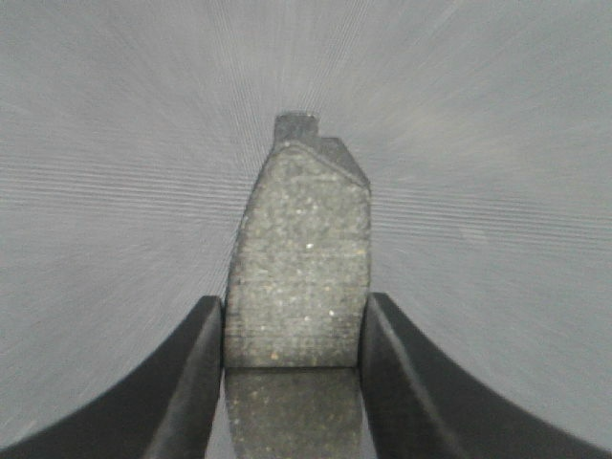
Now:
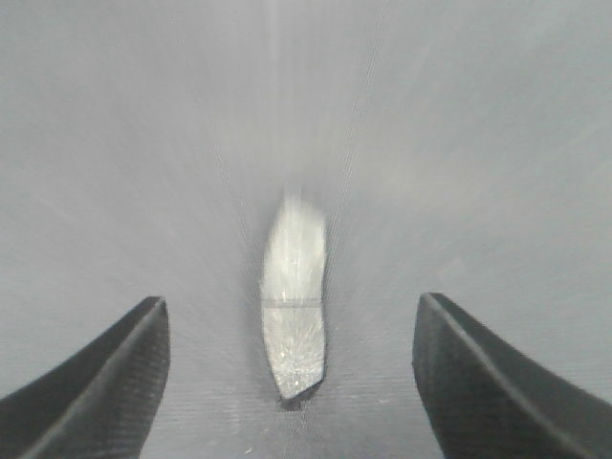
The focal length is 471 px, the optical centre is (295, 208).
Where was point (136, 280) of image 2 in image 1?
[75, 195]
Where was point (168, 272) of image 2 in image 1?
[121, 188]
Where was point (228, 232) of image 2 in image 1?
[208, 144]
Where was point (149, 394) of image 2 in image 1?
on the gripper
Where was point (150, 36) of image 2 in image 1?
out of view
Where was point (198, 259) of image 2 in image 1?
[164, 176]
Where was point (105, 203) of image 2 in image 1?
[40, 82]
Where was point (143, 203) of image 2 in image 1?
[94, 89]
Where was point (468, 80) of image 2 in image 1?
out of view
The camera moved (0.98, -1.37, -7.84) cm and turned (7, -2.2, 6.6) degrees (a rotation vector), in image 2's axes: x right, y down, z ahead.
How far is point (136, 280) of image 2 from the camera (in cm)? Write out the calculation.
Same point in image 1: (75, 195)
Lens distortion: small
Corrected for the turn = (75, 195) rotated by (-7, 2.2, -6.6) degrees = (98, 276)
Disparity in x = 98 - 136 = -38 px
Pixels from centre = 98 - 295 = -197 px
Depth = (focal length × move right - pixels from centre × move ahead) / disparity = (471 × 0.98 - (-197) × (-7.84)) / (-38) = (461.58 - 1544.48) / (-38) = -1082.9 / (-38) = 28.5 cm
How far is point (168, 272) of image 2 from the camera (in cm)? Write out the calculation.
Same point in image 1: (121, 188)
Lens distortion: small
Corrected for the turn = (121, 188) rotated by (-7, 2.2, -6.6) degrees = (143, 264)
Disparity in x = 143 - 168 = -25 px
Pixels from centre = 143 - 295 = -152 px
Depth = (focal length × move right - pixels from centre × move ahead) / disparity = (471 × 0.98 - (-152) × (-7.84)) / (-25) = (461.58 - 1191.68) / (-25) = -730.1 / (-25) = 29.2 cm
